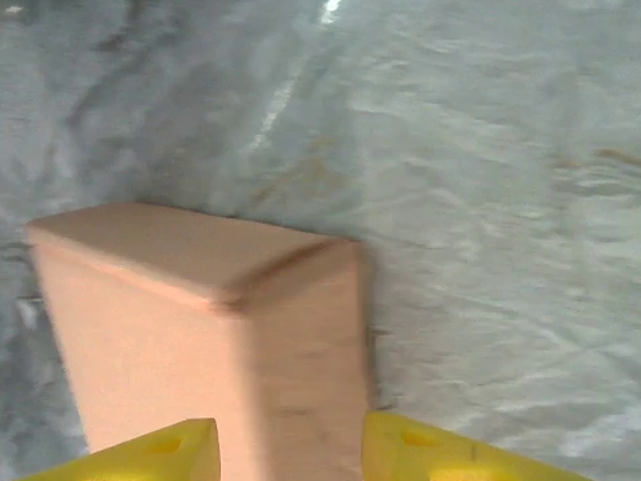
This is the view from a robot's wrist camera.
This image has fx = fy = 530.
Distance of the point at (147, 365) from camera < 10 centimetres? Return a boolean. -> False
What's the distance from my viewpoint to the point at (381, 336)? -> 14 centimetres.
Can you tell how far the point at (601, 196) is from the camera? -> 10 centimetres.
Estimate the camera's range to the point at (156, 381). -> 14 centimetres.
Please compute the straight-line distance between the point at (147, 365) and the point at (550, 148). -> 11 centimetres.
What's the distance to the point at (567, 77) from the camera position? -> 10 centimetres.
